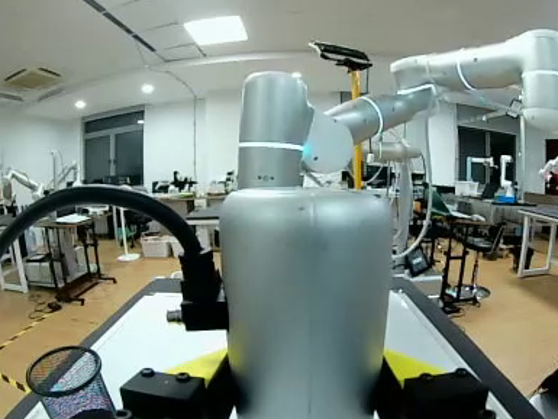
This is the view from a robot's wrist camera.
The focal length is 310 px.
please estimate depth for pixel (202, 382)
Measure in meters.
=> about 0.08 m
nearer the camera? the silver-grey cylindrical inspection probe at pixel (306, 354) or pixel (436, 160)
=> the silver-grey cylindrical inspection probe at pixel (306, 354)
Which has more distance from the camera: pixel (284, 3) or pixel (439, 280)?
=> pixel (284, 3)
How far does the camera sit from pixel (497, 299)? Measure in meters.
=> about 2.10 m
